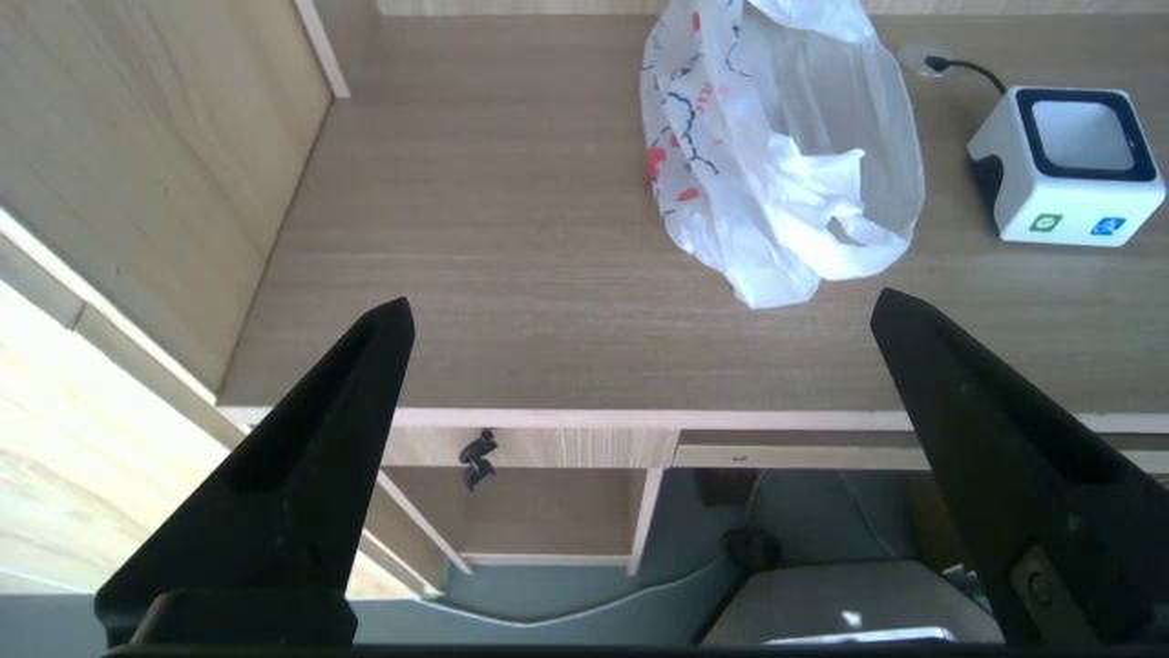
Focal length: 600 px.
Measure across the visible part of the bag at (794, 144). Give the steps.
Physical size: about 20.9 cm
Opposite edges: (648, 162), (915, 130)
Size in pixels = sqrt((915 - 648)^2 + (162 - 130)^2) = 269 px
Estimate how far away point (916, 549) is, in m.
1.00
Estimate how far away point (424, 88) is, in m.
0.57
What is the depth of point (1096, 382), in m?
0.40
